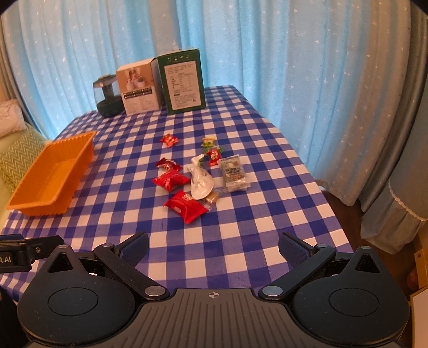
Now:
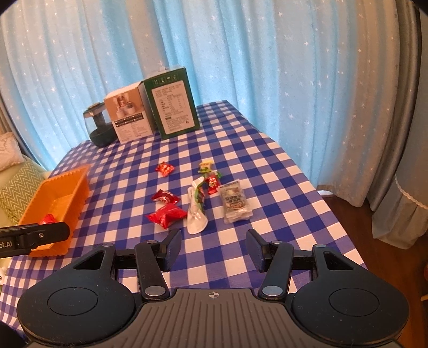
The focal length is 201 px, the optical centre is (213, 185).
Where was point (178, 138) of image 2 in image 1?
[184, 115]
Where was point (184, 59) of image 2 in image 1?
[197, 42]
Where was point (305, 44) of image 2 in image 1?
[315, 42]
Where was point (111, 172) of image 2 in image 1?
[116, 140]
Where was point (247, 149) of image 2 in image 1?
[249, 131]
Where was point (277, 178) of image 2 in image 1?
[274, 159]
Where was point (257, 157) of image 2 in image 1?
[257, 139]
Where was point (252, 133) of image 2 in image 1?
[255, 117]
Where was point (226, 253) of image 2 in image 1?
[222, 218]
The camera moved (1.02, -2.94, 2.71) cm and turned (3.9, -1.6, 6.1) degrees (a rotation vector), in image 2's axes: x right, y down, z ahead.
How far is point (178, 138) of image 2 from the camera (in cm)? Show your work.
Same point in image 1: (184, 115)
Lens distortion: small
Corrected for the turn = (184, 115) rotated by (-3.9, 1.6, -6.1) degrees = (184, 133)
Disparity in x = 184 - 178 = 6 px, too small to triangulate
Depth by eye ~ 59.7 cm
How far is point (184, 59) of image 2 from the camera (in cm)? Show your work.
Same point in image 1: (197, 42)
Lens distortion: too large to triangulate
Depth by eye ~ 76.4 cm
